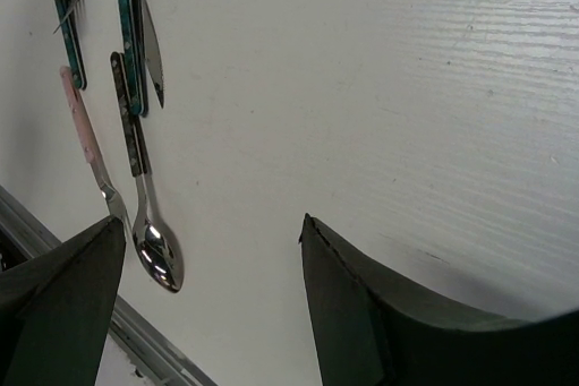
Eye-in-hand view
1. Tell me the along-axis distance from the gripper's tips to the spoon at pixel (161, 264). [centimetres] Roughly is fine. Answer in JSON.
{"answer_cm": 9}
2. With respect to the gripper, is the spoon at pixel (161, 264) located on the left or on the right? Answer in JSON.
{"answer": "left"}
